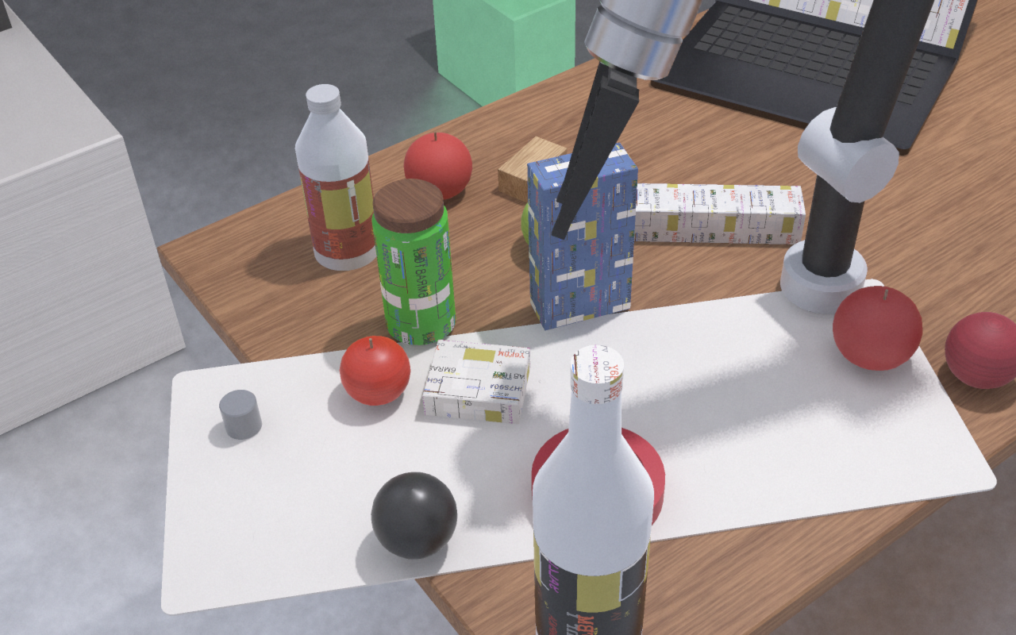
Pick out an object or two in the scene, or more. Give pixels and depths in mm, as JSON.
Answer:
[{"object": "box", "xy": [589, 246], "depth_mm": 1075}, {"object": "bottle", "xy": [592, 513], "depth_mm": 727}]

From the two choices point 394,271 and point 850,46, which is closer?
point 394,271

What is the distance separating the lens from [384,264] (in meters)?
1.06

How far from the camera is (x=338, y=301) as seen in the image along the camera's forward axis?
3.838 feet

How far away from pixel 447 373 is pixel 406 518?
18.4cm

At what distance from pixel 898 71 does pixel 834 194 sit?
0.405 ft

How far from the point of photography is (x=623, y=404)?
106.0 cm

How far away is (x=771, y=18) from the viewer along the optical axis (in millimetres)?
1501

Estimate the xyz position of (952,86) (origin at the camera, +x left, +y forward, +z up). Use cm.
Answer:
(-51.4, 140.6, 26.8)

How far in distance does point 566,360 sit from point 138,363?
1.17m

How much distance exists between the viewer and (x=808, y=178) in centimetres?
128.7

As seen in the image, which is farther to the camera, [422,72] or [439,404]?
[422,72]

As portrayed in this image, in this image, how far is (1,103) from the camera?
185.5 cm

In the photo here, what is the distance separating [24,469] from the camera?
75.20 inches

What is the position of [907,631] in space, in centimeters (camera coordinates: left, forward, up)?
(-54.5, 165.8, -42.8)

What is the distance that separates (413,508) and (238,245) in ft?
1.45

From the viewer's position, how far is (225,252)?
48.34 inches
